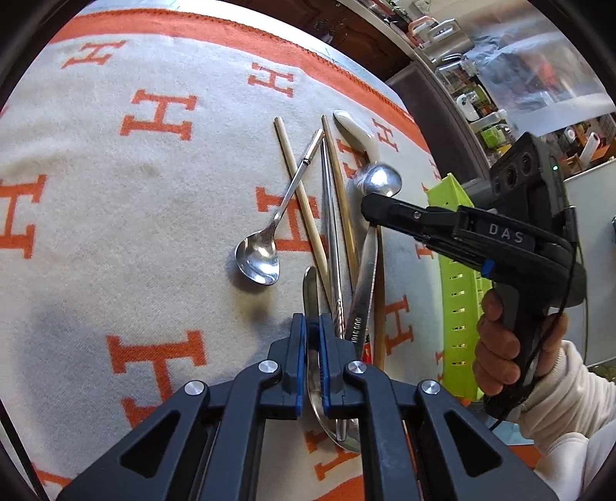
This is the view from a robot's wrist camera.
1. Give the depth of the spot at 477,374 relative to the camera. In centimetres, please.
13.6 centimetres, roughly.
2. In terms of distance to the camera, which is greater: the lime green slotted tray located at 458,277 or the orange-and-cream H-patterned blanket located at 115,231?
My answer is the lime green slotted tray.
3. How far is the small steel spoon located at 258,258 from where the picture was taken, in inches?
Roughly 4.5 inches from the viewpoint.
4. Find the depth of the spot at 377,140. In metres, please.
Approximately 0.251 metres.
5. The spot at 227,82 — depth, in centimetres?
13.8 centimetres.
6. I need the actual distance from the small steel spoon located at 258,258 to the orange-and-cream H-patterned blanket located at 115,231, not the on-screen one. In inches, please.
About 2.9 inches apart.
